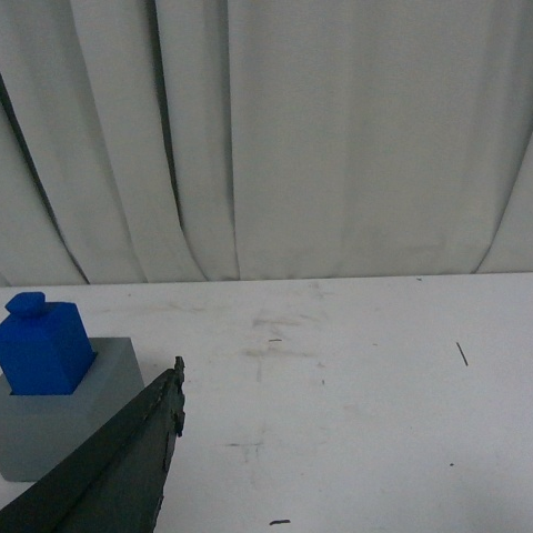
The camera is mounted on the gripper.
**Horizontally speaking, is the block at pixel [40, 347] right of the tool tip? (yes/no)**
no

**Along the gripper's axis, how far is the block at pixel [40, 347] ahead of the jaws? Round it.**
17 cm

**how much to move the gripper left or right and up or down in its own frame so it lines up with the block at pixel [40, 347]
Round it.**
left by 20 cm, down by 13 cm

